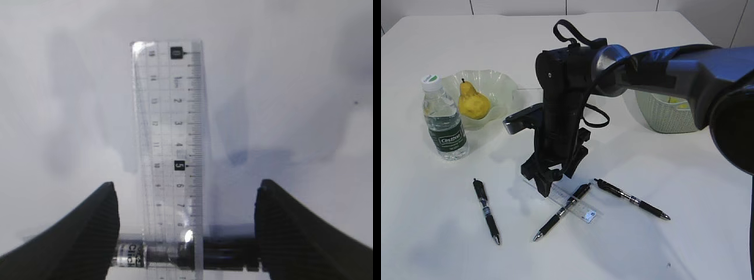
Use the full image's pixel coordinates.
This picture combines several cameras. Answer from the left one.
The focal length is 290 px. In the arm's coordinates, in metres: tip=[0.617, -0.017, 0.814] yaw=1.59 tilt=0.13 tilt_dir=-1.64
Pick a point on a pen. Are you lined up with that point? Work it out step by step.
Pen: pixel (187, 256)
Going straight down, the gripper lands at: (188, 170)
Offset right in the picture ≈ 0.000 m
Offset up in the picture ≈ -0.046 m
Picture right, in the arm's axes = (cos(yaw), sin(yaw)) = (cos(1.59), sin(1.59)) = (-0.019, 1.000)
Picture up, in the arm's axes = (-sin(yaw), cos(yaw)) = (-1.000, -0.019)
Move = offset right · picture right + offset up · picture up = 0.000 · (-0.019, 1.000) + (-0.046) · (-1.000, -0.019) = (0.046, 0.001) m
Target = tip + move = (0.617, -0.017) + (0.046, 0.001) = (0.663, -0.016) m
Distance to move = √(0.046² + 0.001²) = 0.046 m
Lined up (within 0.02 m)? 0.046 ≥ 0.02, so no
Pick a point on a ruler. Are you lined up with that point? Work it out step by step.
Ruler: pixel (171, 146)
Going straight down, the gripper lands at: (188, 170)
Offset right in the picture ≈ -0.009 m
Offset up in the picture ≈ 0.011 m
Picture right, in the arm's axes = (cos(yaw), sin(yaw)) = (cos(1.59), sin(1.59)) = (-0.019, 1.000)
Picture up, in the arm's axes = (-sin(yaw), cos(yaw)) = (-1.000, -0.019)
Move = offset right · picture right + offset up · picture up = -0.009 · (-0.019, 1.000) + 0.011 · (-1.000, -0.019) = (-0.011, -0.009) m
Target = tip + move = (0.617, -0.017) + (-0.011, -0.009) = (0.606, -0.026) m
Distance to move = √((-0.011)² + (-0.009)²) = 0.014 m
Lined up (within 0.02 m)? 0.014 < 0.02, so yes
